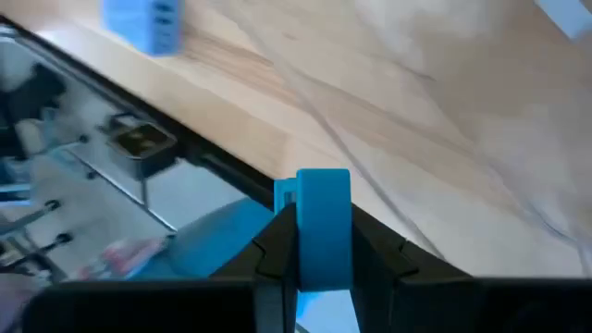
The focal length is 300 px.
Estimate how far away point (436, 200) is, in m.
0.183
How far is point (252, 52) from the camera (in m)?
0.212
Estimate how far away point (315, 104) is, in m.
0.202
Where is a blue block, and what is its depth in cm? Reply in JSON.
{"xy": [142, 19], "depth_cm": 21.8}
